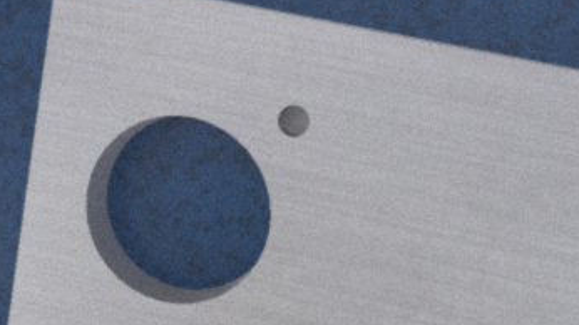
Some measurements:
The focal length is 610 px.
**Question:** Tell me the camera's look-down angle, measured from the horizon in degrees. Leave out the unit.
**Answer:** 79

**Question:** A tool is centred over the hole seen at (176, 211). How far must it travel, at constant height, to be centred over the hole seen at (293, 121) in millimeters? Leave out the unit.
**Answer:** 35

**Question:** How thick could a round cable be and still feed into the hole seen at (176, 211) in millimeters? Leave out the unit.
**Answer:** 45

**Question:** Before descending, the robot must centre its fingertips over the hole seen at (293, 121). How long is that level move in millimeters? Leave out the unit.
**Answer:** 45

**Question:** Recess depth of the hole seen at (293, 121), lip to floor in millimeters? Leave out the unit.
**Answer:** 8

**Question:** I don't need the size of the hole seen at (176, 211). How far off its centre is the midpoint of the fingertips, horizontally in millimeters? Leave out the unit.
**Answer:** 47

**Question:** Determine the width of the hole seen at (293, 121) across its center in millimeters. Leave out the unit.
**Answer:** 7

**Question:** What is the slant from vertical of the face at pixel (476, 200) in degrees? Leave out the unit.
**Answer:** 90

